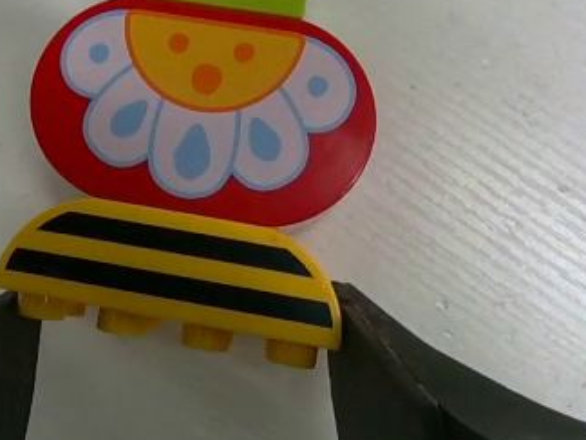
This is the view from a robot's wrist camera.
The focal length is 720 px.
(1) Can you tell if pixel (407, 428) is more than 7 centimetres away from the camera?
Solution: Yes
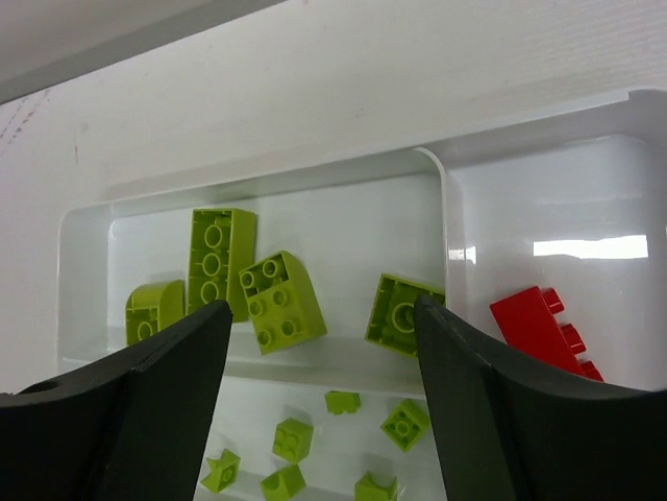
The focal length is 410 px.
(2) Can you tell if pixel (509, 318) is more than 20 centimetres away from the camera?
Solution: No
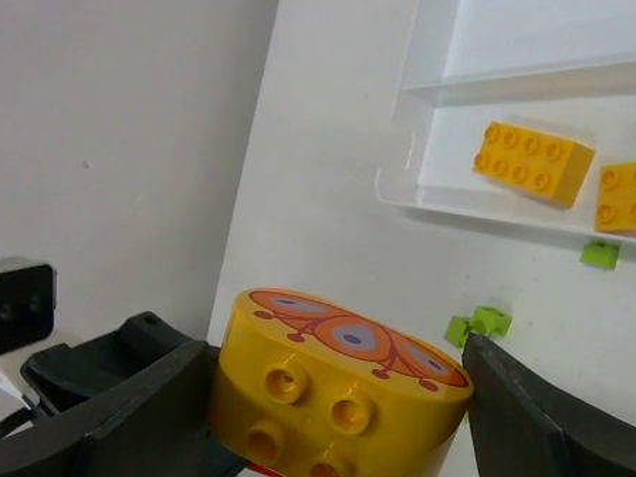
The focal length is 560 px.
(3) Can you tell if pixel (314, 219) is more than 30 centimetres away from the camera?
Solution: Yes
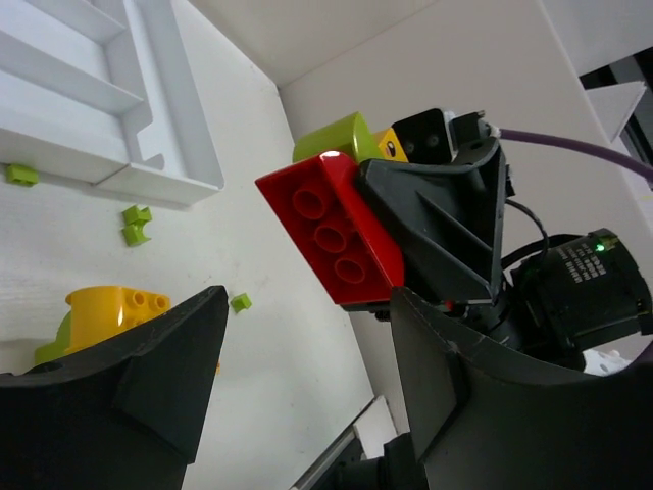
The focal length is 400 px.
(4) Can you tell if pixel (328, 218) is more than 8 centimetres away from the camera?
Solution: Yes
